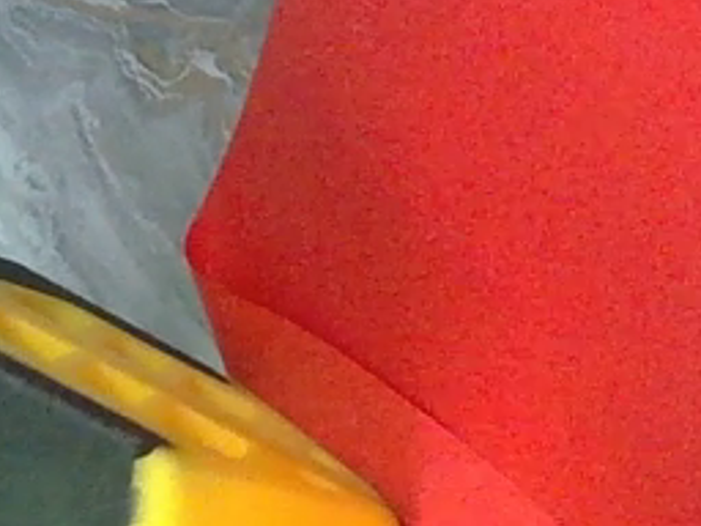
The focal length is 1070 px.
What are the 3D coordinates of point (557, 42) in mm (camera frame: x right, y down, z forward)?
(24, -25, 124)

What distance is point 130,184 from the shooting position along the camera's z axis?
0.604 ft

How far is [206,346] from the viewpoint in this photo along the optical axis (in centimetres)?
16.6

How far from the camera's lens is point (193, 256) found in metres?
0.169

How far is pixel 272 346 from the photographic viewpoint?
15.3 cm

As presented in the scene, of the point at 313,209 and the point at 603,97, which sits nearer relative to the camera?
the point at 603,97

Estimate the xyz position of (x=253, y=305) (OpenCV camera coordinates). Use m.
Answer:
(-0.014, 0.006, 0.157)

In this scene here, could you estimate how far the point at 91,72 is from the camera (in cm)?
19.5

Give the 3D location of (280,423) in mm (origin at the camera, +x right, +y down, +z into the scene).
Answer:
(-9, 22, 146)

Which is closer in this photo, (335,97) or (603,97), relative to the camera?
(603,97)

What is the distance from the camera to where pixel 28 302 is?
0.143 m

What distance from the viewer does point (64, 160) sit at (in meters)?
0.200

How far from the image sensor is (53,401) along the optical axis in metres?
0.108

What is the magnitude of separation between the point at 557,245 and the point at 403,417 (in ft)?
0.100

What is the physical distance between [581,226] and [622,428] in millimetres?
23

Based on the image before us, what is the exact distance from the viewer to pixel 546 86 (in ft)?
0.408

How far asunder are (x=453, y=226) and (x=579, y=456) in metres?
0.033

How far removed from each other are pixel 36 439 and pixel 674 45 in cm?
7.7

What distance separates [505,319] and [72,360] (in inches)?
2.01

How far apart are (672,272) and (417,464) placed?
4.1cm

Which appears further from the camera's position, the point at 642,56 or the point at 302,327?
the point at 302,327
